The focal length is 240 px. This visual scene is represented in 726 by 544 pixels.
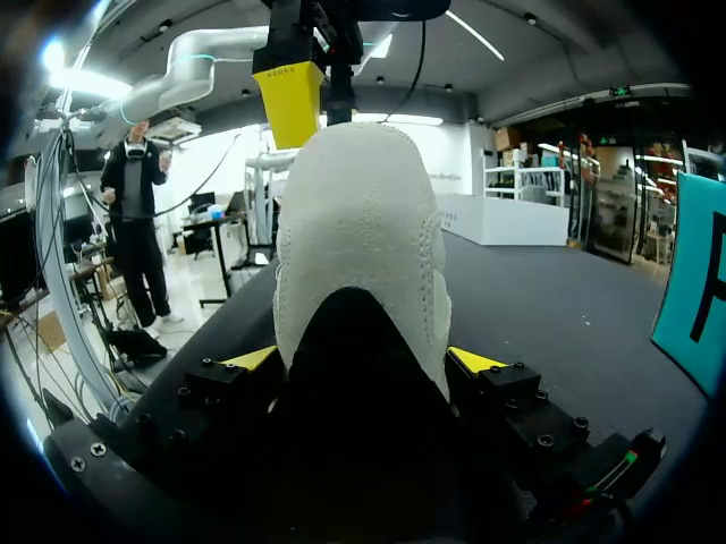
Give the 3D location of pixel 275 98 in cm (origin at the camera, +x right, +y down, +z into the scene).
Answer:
(-3.6, -6.8, 7.4)

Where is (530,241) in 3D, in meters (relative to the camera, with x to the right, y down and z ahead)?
(0.377, -0.058, 0.452)

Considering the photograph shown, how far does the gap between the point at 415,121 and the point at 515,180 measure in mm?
2253

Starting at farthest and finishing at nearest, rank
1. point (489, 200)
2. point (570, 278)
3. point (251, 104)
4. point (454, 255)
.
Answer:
point (251, 104) > point (489, 200) > point (454, 255) > point (570, 278)

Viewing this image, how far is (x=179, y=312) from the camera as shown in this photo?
1713 millimetres

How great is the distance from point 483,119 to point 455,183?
172.0 cm

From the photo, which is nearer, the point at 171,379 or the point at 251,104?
the point at 171,379

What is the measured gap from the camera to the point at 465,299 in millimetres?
224

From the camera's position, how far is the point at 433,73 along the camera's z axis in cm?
321.5

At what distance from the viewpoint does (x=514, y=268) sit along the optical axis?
0.310 meters

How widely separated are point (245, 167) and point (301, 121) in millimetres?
2087

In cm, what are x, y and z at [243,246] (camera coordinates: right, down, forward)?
(-124.1, -21.5, 222.7)

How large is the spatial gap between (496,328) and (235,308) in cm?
23.9

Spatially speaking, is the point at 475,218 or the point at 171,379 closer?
the point at 171,379

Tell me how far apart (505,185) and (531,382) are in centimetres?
500.4

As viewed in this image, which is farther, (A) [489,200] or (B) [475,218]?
(B) [475,218]

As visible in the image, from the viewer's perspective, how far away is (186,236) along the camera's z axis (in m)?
3.625

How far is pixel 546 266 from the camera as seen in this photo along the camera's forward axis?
30.8cm

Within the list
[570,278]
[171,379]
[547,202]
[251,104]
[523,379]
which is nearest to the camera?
[523,379]

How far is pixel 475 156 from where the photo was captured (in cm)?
425.9

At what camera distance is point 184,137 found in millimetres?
3463

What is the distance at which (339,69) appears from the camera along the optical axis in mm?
146

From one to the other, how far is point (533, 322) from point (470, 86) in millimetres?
5369
